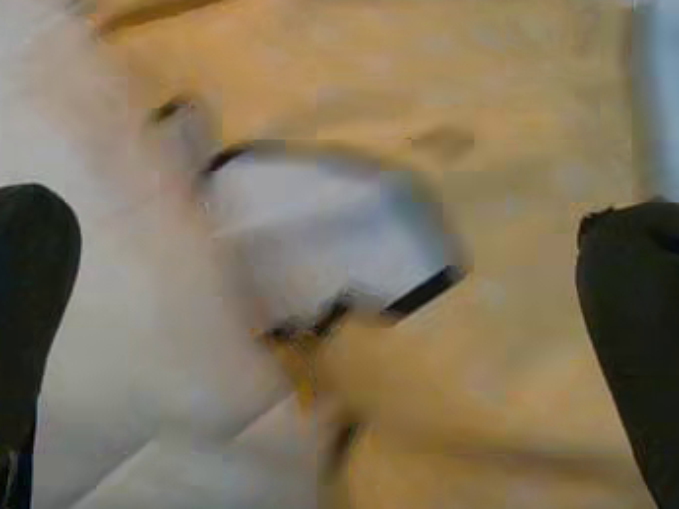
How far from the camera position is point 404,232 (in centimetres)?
27.3

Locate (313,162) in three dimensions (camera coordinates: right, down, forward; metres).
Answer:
(-0.009, -0.033, 0.287)

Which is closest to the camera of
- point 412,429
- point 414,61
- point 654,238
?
point 654,238

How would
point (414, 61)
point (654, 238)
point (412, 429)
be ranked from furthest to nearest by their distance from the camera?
point (414, 61) → point (412, 429) → point (654, 238)

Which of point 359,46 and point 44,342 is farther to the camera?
point 359,46

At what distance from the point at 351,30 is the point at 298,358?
13.2 centimetres

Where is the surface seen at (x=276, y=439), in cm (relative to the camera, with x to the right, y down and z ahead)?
(-2.5, 7.2, 32.0)

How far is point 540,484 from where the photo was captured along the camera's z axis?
0.261 meters

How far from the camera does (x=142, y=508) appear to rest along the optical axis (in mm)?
336

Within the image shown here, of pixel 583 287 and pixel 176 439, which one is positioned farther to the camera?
pixel 176 439

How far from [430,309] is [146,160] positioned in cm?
17.2

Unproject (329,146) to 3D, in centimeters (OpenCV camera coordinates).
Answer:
(-0.4, -3.9, 29.0)

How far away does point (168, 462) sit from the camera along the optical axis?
12.97 inches

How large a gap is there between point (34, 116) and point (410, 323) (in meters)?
0.246

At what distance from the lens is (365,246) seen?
27.2cm

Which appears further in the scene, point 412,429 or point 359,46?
point 359,46

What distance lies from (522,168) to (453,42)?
0.066m

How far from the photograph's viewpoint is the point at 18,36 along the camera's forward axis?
0.446m

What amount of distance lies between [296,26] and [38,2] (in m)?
0.232

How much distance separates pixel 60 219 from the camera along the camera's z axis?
3.88 inches

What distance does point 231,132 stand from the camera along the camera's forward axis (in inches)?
11.86

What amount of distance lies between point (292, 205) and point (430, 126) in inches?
2.32

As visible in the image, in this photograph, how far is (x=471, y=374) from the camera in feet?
0.852
